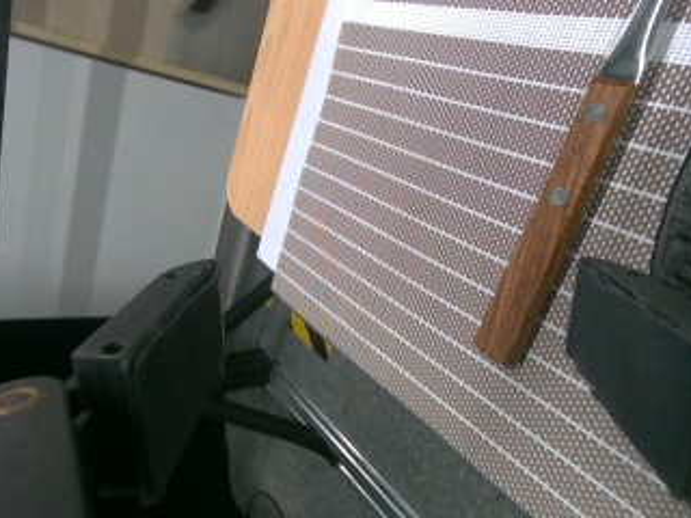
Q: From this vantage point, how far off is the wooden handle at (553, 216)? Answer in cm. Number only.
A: 15.1
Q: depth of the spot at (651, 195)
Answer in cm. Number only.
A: 14.0
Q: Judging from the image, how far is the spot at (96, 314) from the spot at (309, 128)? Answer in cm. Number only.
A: 118.8
